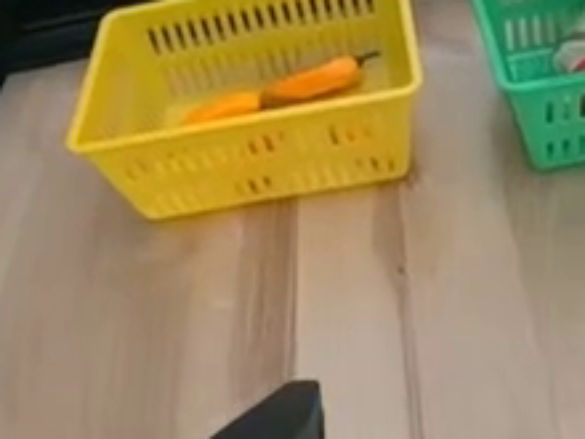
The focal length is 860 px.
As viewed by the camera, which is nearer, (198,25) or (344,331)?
(344,331)

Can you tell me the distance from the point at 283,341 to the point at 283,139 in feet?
0.28

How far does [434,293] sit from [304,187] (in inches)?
3.41

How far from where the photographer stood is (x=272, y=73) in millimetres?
465

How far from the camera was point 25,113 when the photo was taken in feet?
1.70

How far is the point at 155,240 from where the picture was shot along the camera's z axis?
1.348ft

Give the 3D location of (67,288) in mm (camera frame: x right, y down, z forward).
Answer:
(-99, 32, 402)

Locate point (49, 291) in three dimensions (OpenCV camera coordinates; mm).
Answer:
(-108, 33, 404)

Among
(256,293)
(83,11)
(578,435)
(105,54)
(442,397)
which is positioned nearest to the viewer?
(578,435)

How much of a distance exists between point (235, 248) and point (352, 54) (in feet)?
0.42

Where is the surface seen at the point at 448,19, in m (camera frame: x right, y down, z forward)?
(0.087, -0.110, 0.479)

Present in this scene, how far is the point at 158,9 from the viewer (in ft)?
1.47

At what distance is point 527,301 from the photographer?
32.8 centimetres

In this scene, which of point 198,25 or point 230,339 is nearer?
point 230,339

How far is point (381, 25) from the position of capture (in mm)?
445

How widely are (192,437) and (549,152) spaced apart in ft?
0.62

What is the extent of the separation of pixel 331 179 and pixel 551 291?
11.5 centimetres

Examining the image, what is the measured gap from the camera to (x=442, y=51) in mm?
459

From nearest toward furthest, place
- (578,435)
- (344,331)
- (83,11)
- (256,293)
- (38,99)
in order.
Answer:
(578,435) → (344,331) → (256,293) → (38,99) → (83,11)

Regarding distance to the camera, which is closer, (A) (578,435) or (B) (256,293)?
(A) (578,435)

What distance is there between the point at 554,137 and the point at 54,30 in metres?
0.32

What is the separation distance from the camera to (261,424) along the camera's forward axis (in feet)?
0.30

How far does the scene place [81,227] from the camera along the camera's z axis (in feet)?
1.42
